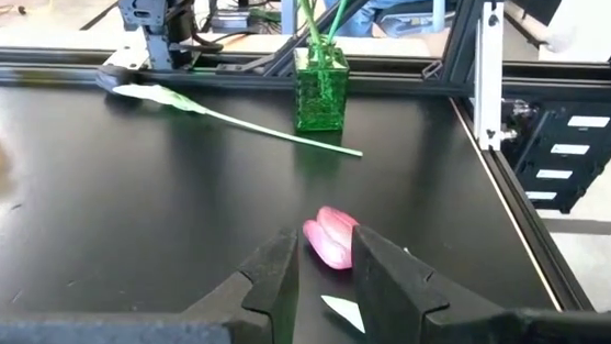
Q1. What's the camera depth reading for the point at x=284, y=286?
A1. 0.068 meters

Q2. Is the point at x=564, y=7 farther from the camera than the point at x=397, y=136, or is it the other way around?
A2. the point at x=564, y=7

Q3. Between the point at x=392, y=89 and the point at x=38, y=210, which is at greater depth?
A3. the point at x=392, y=89

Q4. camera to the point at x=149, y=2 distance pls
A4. 0.385 meters

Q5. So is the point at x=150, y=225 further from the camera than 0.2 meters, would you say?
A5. yes

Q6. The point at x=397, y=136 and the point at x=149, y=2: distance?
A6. 0.305 meters

